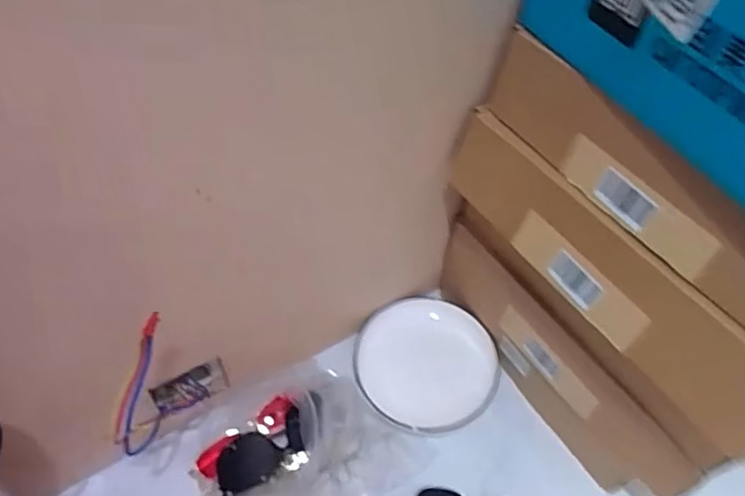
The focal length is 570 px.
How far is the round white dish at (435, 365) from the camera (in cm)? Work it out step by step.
Endpoints: (352, 366), (500, 366)
Real span ≈ 18.1 cm
Span in the image = 500 − 352 = 148 px
Depth = focal length × real span ÷ span in the image = 570 × 18.1 ÷ 148 = 69.7 cm
